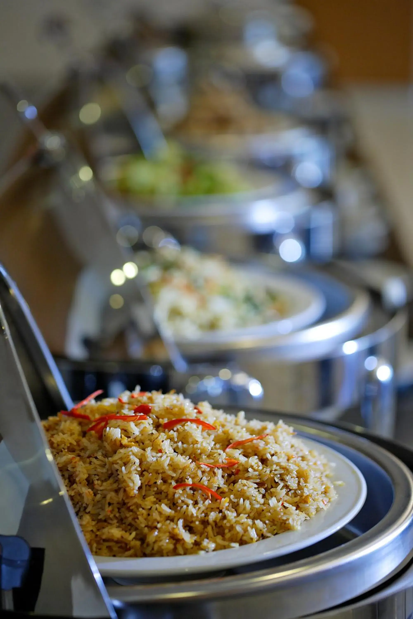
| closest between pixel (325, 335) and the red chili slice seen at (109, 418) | the red chili slice seen at (109, 418) |
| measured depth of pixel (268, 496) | 1.1 metres |
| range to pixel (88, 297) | 1.5 metres |
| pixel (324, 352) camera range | 1.5 metres |
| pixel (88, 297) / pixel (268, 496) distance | 0.5 metres |
